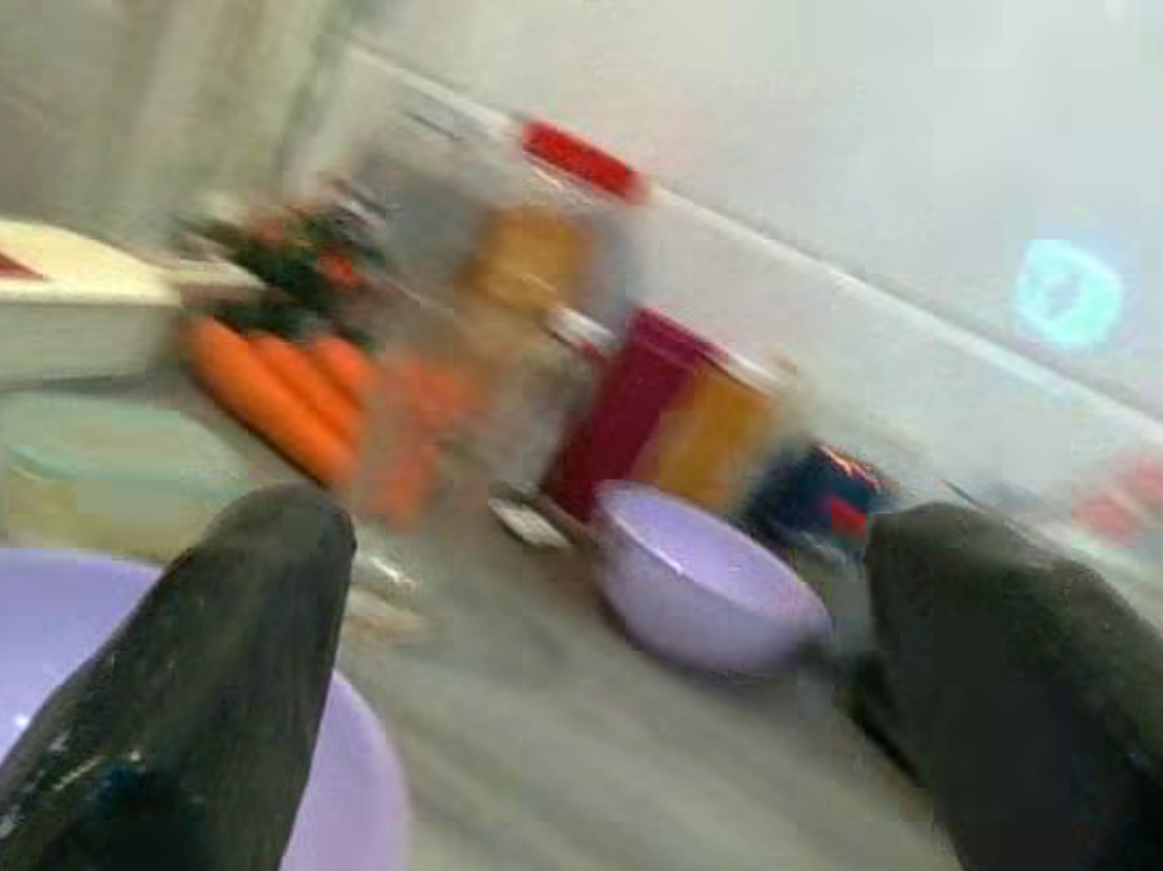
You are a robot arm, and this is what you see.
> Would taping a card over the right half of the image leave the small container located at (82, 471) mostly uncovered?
Yes
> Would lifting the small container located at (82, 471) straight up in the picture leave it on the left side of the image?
Yes
